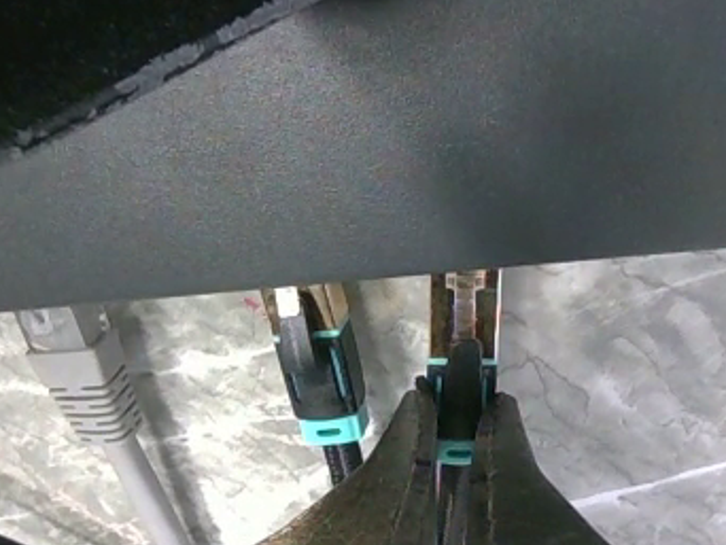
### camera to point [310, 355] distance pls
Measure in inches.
~5.5 inches

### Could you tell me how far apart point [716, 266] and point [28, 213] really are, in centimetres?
~11.0 centimetres

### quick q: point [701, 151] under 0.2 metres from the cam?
yes

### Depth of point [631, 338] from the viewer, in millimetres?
~147 millimetres

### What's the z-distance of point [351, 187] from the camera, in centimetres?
~11.9 centimetres

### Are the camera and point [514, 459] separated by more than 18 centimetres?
no

